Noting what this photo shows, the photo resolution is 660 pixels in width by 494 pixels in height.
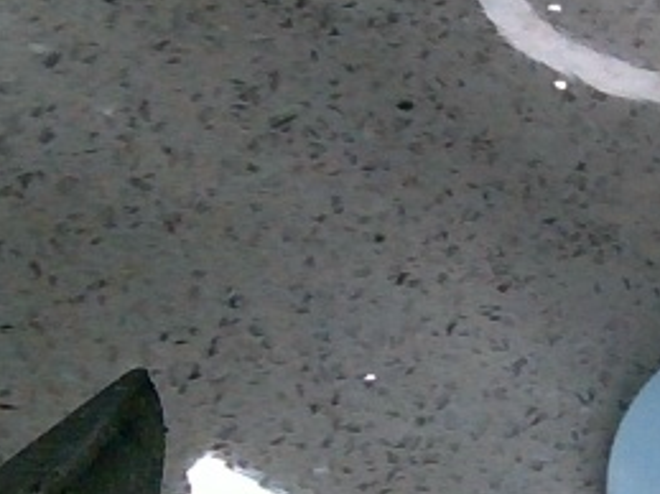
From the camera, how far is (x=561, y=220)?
0.633ft

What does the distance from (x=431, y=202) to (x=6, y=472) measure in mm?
112

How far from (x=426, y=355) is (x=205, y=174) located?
0.169ft

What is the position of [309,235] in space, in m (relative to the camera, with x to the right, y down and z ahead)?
(-0.003, -0.002, 0.182)

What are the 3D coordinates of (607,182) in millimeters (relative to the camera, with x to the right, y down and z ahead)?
(55, -13, 195)

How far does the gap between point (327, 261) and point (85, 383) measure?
0.045 meters

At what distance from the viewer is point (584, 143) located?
0.634 feet

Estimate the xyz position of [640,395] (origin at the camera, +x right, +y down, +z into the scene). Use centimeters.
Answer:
(6.1, 2.9, 19.3)

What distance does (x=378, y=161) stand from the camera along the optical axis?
185 millimetres

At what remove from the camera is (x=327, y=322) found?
0.184 meters

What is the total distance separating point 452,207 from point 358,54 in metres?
0.033

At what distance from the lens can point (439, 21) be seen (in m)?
0.186

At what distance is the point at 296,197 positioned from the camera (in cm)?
18.2

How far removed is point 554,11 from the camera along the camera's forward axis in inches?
7.51

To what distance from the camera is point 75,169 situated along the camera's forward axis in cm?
17.4

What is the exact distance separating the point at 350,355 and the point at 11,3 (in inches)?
3.19

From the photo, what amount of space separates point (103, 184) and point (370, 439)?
2.54 inches

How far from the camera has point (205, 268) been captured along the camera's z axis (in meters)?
0.179
